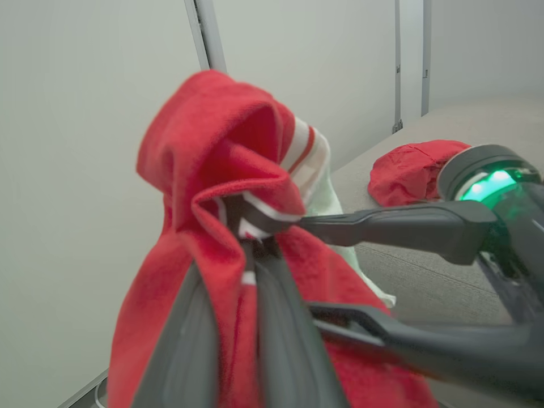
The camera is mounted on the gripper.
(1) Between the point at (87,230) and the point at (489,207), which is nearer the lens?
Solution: The point at (489,207)
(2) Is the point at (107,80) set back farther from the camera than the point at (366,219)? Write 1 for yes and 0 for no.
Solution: 1
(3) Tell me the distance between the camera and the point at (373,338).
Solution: ~7.9 cm
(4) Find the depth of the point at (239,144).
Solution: ~7.5 cm
